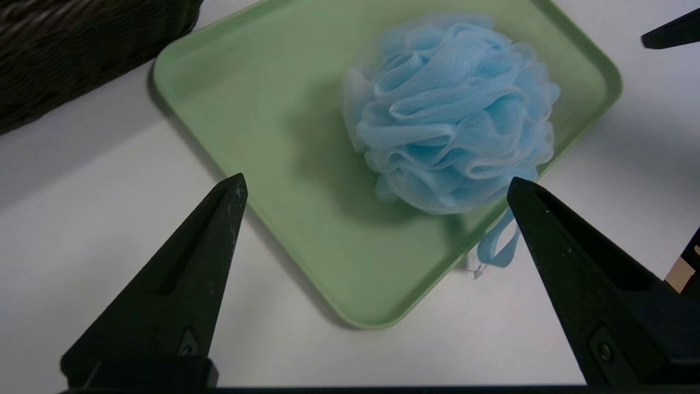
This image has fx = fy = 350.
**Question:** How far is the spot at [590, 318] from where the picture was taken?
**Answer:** 8.2 centimeters

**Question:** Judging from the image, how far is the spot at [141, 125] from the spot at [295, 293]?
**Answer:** 16.9 centimeters

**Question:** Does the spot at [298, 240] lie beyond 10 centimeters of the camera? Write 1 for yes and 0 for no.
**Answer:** 1

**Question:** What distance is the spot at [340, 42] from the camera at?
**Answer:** 31.8 centimeters

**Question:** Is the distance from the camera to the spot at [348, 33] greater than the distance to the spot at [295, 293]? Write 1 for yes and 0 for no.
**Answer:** 1

